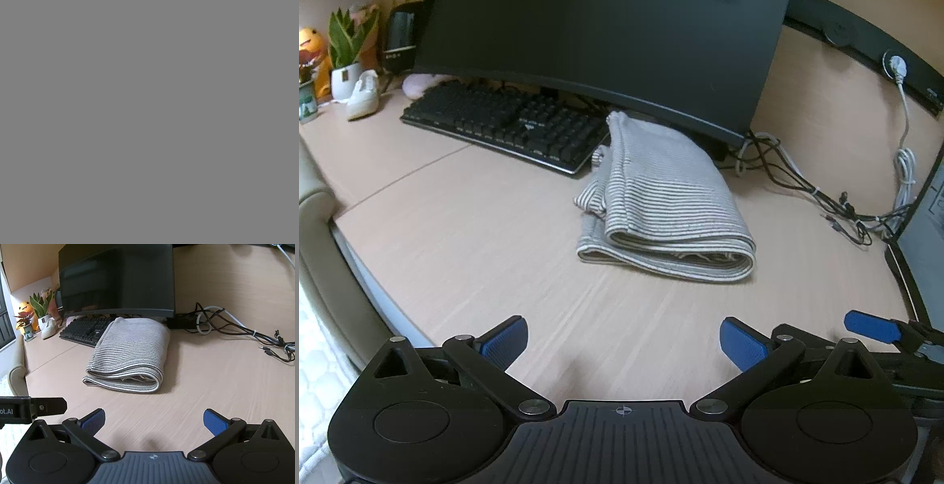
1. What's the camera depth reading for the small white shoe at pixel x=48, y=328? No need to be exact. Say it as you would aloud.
Seven hundred thirty-five millimetres
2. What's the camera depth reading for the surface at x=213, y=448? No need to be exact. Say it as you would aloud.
Fifty-six millimetres
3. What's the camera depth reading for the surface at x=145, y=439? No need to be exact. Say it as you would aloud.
One hundred eighty-eight millimetres
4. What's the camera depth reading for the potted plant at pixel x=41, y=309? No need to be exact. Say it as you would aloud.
Nine hundred fourteen millimetres
